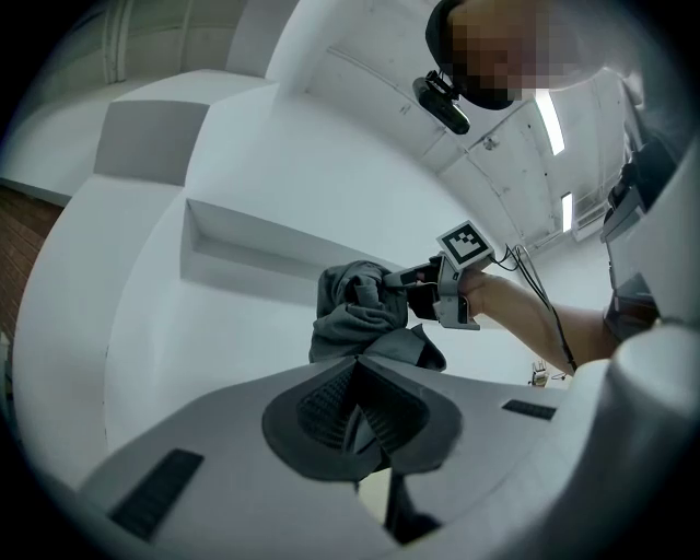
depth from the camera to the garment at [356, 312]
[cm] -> about 21 centimeters
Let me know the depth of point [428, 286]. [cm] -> about 28 centimeters
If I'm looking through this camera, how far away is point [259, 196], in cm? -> about 37 centimeters
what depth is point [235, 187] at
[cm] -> about 34 centimeters
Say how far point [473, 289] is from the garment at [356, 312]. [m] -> about 0.19 meters
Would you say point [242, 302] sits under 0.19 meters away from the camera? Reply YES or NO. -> NO
